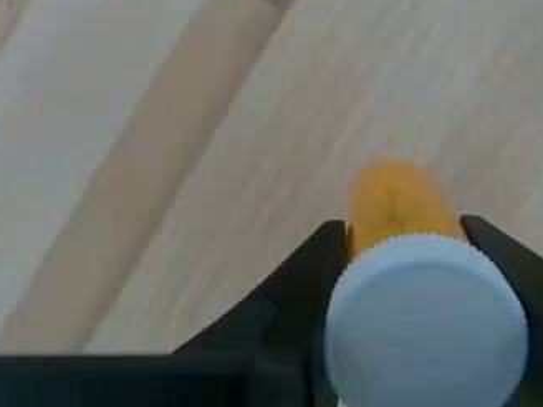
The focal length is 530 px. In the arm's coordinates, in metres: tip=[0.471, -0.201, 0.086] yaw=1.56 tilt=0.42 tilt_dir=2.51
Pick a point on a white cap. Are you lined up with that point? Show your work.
White cap: at (426, 331)
Spot straight below the gripper: (346, 217)
Error right in the picture ≈ -0.012 m (measured in the arm's xy plane; from this camera angle, the point appears right of the landing spot)
Error up in the picture ≈ -0.003 m
Picture right, in the arm's axes = (cos(yaw), sin(yaw)) = (cos(1.56), sin(1.56)) = (0.011, 1.000)
Picture up, in the arm's axes = (-sin(yaw), cos(yaw)) = (-1.000, 0.011)
Move = error right * picture right + error up * picture up = -0.012 * (0.011, 1.000) + (-0.003) * (-1.000, 0.011) = (0.003, -0.012) m
New position = tip + move = (0.471, -0.201) + (0.003, -0.012) = (0.474, -0.213) m
Distance to move = sqrt(0.003^2 + (-0.012)^2) = 0.012 m
Lined up (within 0.02 m)? 0.012 < 0.02, so yes
